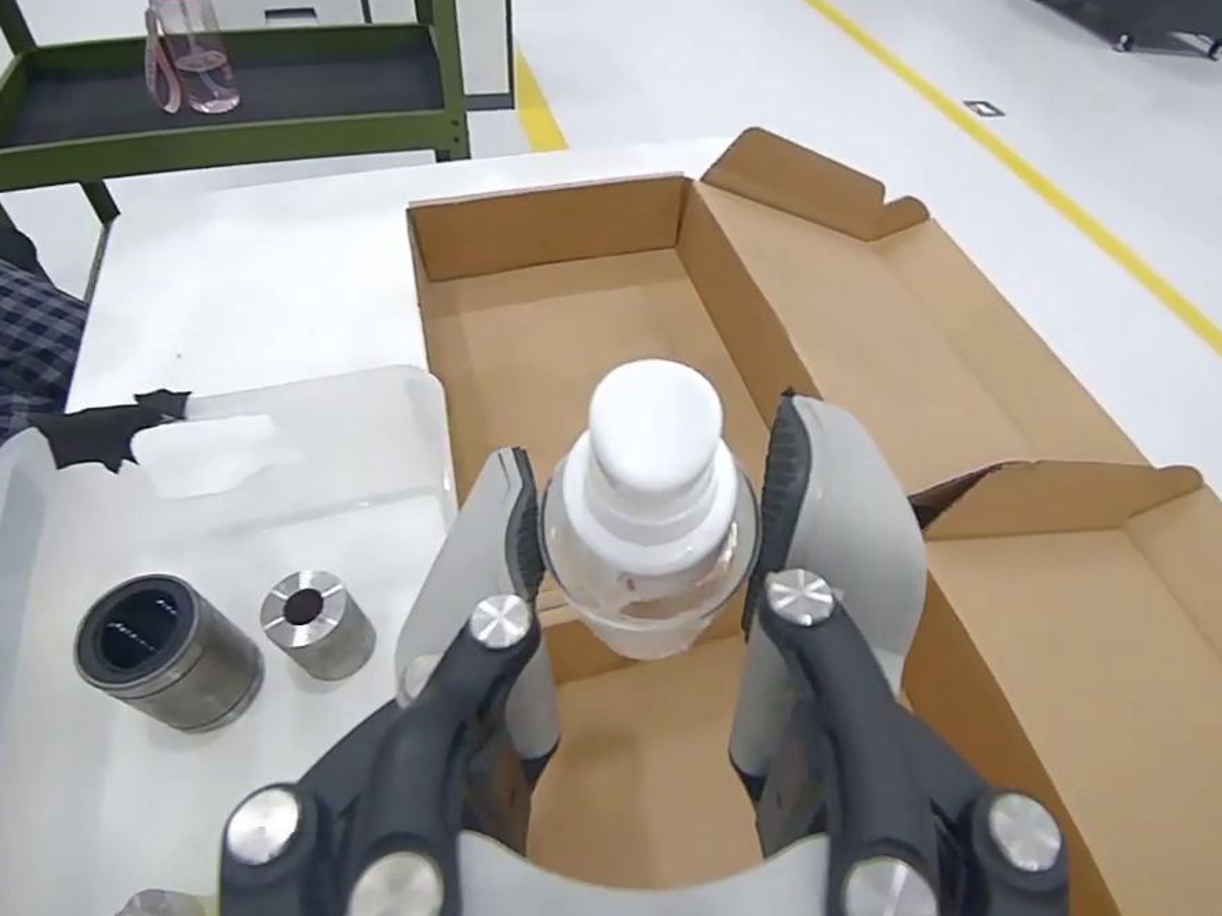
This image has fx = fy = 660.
1. How far is the dark cylindrical bearing near 170,650 from where the picture was taken (cm)? Number only.
26.9
2. If I'm looking through this camera, how far away is the slotted metal cylinder near 318,621 (cm)? Number only.
30.0
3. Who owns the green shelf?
I can't tell from the photo who owns it.
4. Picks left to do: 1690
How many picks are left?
There are 1690 picks left.
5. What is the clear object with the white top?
It is a bottle with a white cap.
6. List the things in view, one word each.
Bottle, gripper, box, tray, cylinders, table, shelf, floor
